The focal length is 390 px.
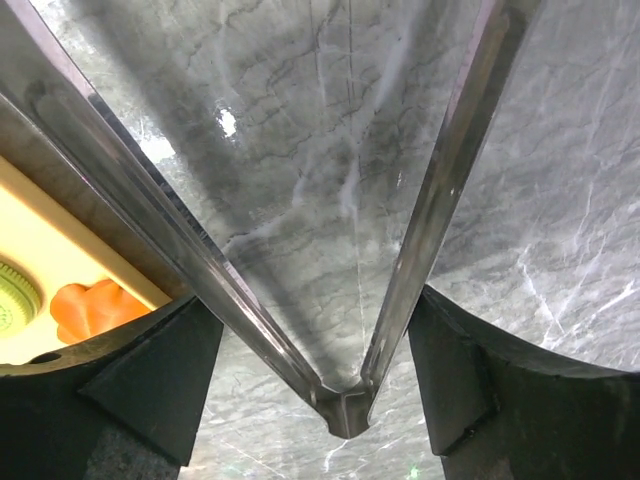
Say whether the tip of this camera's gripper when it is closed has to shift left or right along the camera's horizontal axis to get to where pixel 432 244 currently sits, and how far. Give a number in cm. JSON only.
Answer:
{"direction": "right", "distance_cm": 3.7}

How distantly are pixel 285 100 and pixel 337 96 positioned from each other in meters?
0.01

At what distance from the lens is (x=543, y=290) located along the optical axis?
0.16 metres

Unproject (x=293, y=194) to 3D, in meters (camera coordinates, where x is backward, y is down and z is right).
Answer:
(-0.123, -0.014, -0.011)

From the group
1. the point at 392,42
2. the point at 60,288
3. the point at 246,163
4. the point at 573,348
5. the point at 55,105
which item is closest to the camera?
the point at 55,105

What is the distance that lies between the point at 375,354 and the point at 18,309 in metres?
0.14

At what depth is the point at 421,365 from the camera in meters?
0.12

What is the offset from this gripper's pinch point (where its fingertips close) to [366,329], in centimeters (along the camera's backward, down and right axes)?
(-2.5, 2.2, 2.3)

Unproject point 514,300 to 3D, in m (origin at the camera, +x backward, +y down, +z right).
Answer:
(-0.164, 0.026, 0.079)

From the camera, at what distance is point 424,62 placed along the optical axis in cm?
9.7

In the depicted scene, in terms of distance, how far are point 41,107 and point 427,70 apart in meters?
0.09

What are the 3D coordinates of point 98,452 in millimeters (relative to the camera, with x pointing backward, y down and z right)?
(-71, 39, -42)

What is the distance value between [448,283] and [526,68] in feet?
0.27

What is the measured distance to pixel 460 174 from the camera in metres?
0.10

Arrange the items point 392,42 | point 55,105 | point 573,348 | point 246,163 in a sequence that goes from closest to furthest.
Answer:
point 55,105
point 392,42
point 246,163
point 573,348

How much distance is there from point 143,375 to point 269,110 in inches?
2.80

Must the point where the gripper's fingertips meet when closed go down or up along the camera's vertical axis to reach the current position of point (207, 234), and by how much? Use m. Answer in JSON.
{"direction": "up", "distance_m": 0.020}

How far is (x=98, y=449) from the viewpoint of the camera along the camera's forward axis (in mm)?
71

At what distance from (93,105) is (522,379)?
95 mm

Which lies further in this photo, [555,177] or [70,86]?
[555,177]

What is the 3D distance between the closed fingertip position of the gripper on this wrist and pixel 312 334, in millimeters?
35

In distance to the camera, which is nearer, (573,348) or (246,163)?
(246,163)

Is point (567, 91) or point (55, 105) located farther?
point (567, 91)

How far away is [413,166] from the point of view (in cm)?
11.8

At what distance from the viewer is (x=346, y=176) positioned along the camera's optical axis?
119 mm

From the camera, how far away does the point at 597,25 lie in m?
0.09

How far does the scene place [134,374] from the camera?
8.0cm
